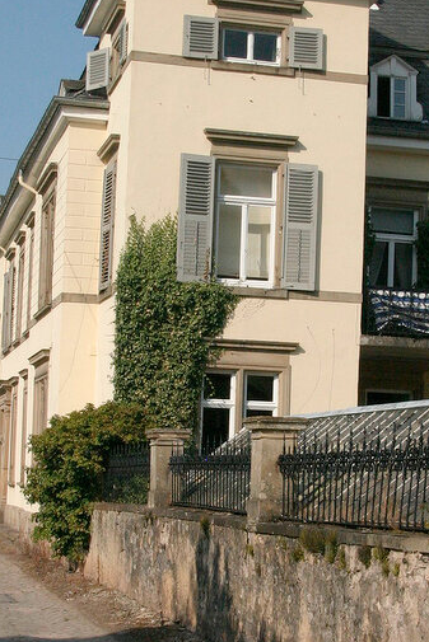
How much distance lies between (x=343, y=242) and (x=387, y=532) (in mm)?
14121

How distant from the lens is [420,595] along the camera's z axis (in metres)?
8.23

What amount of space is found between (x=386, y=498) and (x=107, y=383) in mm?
13745

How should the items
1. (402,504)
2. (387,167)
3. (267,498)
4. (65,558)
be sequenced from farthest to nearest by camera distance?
(387,167) → (65,558) → (267,498) → (402,504)

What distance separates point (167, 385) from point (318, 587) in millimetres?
11634

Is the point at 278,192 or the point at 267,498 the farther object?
the point at 278,192

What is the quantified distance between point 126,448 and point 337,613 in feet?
34.7

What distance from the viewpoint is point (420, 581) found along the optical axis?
824cm

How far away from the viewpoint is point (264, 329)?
22.2m

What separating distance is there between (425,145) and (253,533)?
15.5 metres

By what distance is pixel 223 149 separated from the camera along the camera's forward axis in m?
22.4

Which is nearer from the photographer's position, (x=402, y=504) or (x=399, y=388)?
(x=402, y=504)

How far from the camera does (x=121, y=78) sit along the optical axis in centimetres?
2294

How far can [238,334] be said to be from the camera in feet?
72.7

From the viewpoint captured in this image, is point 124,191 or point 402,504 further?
point 124,191

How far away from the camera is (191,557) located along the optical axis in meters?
14.1

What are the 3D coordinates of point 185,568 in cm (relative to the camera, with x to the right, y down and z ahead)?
(-32, 268, 1445)

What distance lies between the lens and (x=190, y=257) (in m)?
22.0

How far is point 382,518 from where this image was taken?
9219 mm

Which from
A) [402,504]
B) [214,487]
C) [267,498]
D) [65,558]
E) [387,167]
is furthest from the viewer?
[387,167]

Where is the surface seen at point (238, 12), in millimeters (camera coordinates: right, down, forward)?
(408, -5175, 22675)

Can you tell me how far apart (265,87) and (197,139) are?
1.48 m

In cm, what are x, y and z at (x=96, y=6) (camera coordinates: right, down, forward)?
(-215, -573, 2477)
